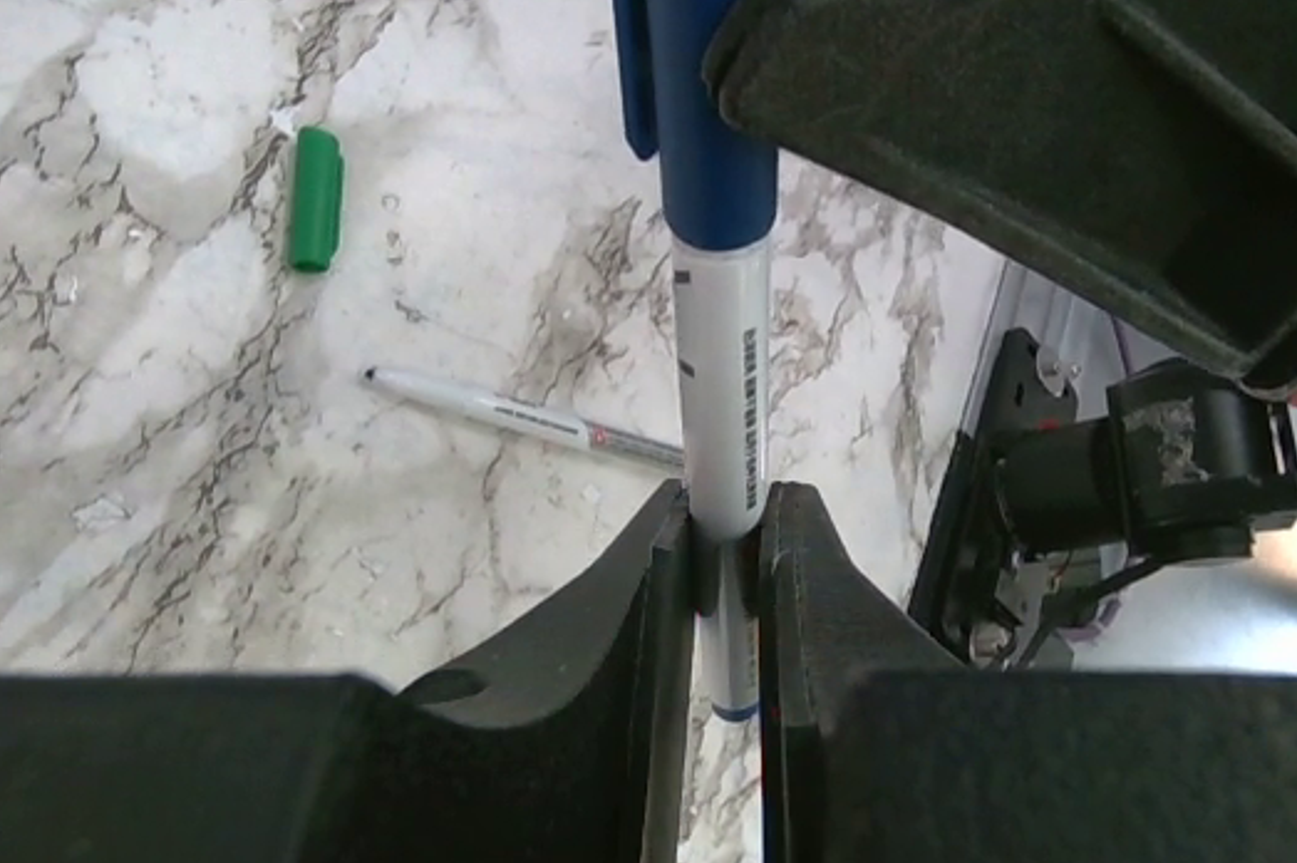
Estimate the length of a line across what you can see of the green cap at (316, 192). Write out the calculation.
Real span ~ 4.3 cm
Edge pixels: (310, 272), (321, 128)
Span in the image = sqrt((321 - 310)**2 + (272 - 128)**2) = 144 px
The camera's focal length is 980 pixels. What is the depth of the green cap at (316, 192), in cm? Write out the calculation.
Depth = focal length * real span / span in the image = 980 * 4.3 / 144 = 29.3 cm
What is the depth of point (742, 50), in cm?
7.5
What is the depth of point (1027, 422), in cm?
53.3
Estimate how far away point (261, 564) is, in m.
0.253
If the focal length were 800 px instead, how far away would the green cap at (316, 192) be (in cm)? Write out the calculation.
Depth = focal length * real span / span in the image = 800 * 4.3 / 144 = 23.9 cm
